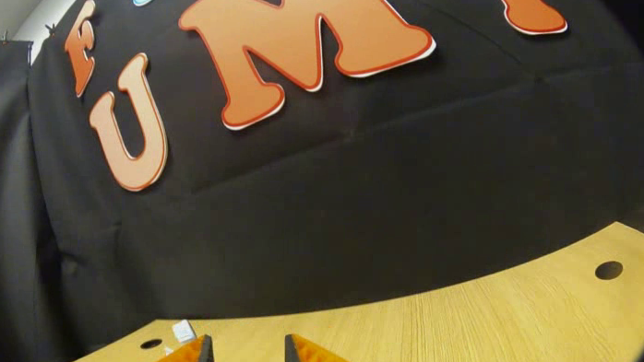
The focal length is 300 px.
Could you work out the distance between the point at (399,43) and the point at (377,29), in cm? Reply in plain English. ~3.7 cm
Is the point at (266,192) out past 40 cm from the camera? Yes
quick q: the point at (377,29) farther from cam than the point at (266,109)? No
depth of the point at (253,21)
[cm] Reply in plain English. About 41.6 cm from the camera.
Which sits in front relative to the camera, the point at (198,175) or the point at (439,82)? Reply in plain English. It's the point at (439,82).
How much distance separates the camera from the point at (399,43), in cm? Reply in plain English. The depth is 36.7 cm.
